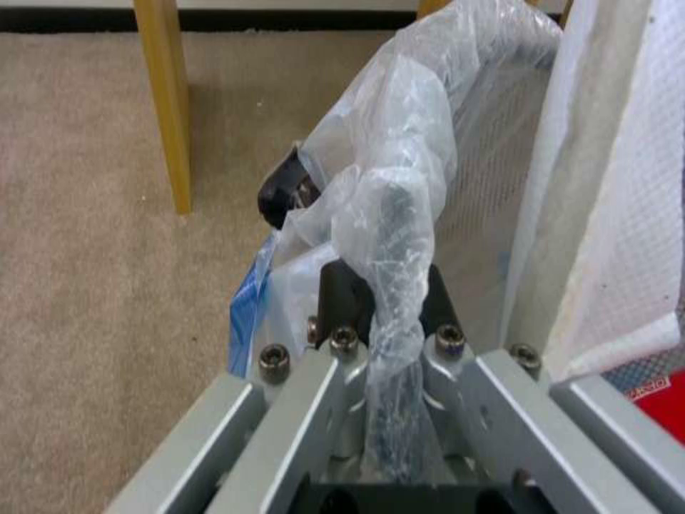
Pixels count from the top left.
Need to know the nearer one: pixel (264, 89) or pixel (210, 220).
pixel (210, 220)
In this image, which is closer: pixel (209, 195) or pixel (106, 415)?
pixel (106, 415)
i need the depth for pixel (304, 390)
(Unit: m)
0.081 m
